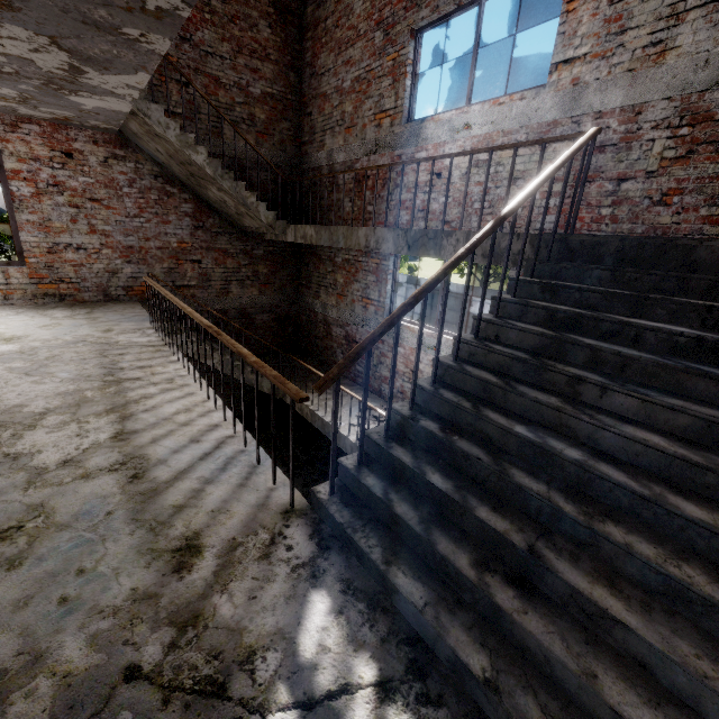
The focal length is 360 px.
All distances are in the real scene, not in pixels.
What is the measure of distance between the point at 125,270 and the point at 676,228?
916 centimetres

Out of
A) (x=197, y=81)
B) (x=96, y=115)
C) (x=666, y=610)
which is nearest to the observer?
(x=666, y=610)

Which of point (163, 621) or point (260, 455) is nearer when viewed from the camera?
point (163, 621)

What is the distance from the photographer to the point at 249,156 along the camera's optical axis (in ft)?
27.7

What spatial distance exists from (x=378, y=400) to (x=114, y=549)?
622cm

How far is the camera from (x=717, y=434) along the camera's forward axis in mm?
1619

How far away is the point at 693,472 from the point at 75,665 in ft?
8.70

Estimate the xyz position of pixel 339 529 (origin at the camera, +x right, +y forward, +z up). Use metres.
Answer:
(-0.11, 2.06, -0.97)

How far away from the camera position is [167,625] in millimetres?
1572

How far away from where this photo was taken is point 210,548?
196 cm

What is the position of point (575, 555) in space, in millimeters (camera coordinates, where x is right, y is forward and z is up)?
(929, 1544, -842)

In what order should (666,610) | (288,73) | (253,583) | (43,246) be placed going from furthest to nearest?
1. (288,73)
2. (43,246)
3. (253,583)
4. (666,610)

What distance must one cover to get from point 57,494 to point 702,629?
326 centimetres

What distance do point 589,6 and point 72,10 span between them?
513cm

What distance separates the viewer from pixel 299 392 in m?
2.00

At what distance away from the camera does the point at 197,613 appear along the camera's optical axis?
5.34 feet

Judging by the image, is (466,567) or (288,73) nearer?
(466,567)

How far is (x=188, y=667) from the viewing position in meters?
1.43

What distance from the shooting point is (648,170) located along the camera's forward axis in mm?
3822

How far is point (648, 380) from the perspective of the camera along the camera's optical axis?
196 cm

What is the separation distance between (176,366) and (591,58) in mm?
6012

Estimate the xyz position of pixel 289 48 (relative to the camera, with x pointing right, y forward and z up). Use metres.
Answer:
(-1.62, 8.28, 7.16)

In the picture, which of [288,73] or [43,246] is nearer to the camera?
[43,246]
